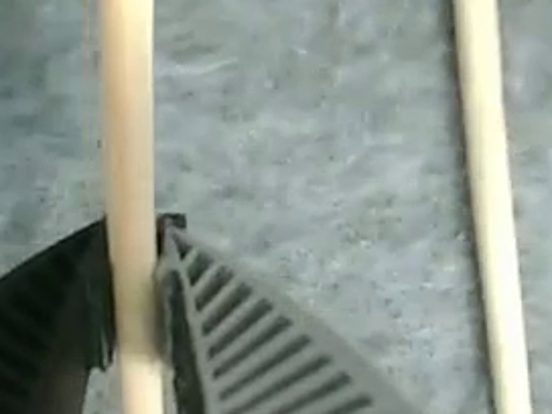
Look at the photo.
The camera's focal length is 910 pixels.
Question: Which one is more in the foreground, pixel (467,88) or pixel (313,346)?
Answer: Pixel (313,346)

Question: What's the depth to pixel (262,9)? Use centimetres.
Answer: Approx. 13.6 cm

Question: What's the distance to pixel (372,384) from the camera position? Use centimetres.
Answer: Approx. 10.0 cm

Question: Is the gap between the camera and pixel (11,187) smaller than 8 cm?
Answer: No

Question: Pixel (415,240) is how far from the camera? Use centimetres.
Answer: Approx. 15.6 cm

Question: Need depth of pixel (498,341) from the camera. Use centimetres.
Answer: Approx. 16.4 cm

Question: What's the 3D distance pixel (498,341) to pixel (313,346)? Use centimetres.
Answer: Approx. 6.7 cm

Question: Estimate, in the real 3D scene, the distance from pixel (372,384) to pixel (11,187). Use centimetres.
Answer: Approx. 7.4 cm

